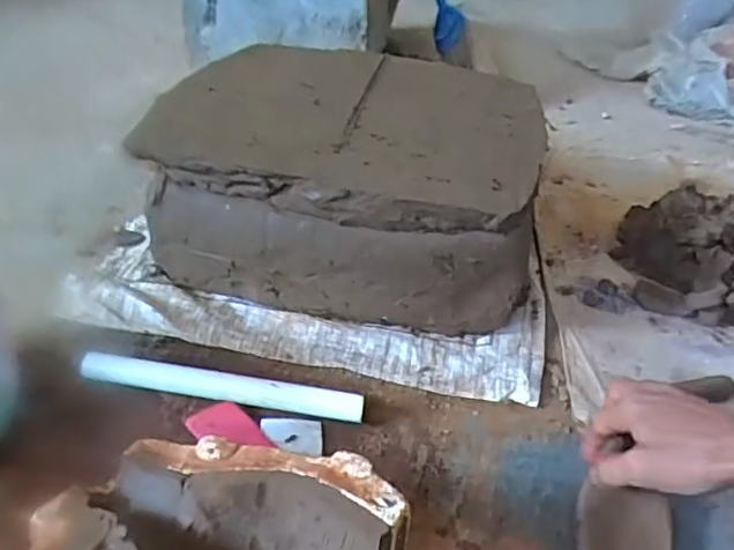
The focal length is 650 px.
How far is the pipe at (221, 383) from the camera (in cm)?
60.0
